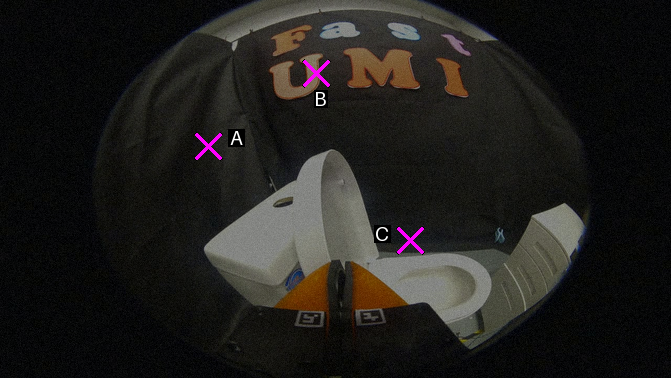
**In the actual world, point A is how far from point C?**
~1508 millimeters

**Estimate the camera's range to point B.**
~750 millimeters

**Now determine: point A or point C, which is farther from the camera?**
point C

